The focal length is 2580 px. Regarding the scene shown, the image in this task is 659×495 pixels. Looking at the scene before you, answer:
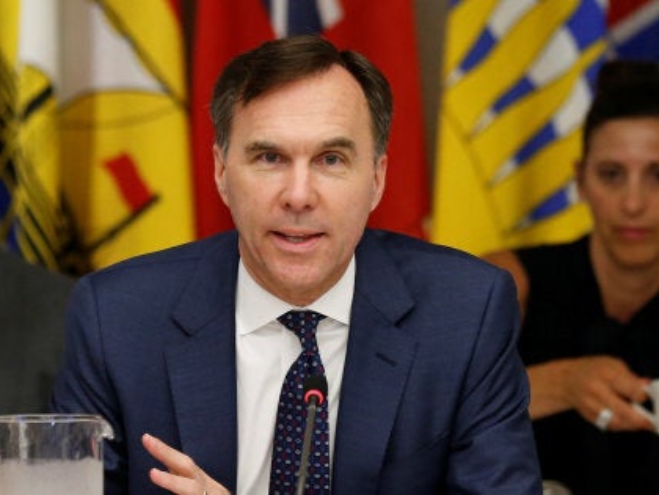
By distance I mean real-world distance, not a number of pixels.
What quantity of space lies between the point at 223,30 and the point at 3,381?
4.02ft

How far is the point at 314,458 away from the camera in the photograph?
4.33 m

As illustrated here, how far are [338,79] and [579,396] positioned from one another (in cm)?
243

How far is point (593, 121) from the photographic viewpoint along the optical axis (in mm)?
6895

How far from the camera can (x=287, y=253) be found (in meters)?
4.47

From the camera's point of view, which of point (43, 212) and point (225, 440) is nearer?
point (225, 440)

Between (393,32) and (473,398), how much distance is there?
2.80 metres

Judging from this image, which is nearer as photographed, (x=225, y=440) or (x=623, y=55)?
(x=225, y=440)

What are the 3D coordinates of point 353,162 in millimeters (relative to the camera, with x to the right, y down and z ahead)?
(43, -149, 4538)

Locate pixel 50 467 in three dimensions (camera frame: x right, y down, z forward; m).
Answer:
(-0.34, 0.27, 3.14)

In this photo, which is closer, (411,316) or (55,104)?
(411,316)

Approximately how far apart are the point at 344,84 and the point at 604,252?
2463 millimetres

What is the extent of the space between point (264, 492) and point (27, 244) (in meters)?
2.61

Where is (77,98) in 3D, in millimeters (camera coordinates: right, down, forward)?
(-701, -415, 7167)

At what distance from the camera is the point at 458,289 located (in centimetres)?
464

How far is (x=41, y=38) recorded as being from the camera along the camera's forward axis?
694cm

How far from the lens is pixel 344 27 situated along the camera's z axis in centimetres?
715

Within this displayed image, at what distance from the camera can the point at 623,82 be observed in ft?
22.6

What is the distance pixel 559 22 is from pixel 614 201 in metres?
0.51

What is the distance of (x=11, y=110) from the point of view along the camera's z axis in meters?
6.86

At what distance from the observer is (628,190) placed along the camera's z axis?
6.85 metres
